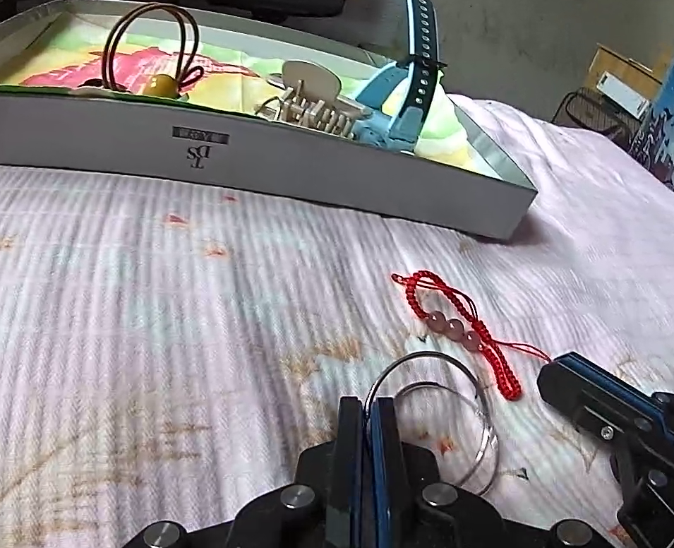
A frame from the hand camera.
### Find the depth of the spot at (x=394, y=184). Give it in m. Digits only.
0.200

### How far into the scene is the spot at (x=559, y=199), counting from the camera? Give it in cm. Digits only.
37.0

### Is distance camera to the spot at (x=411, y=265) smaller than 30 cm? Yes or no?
yes

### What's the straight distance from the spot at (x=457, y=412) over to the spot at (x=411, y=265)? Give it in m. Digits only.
0.075

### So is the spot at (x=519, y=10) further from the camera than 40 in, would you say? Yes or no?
yes

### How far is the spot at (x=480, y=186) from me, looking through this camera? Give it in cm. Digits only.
21.0

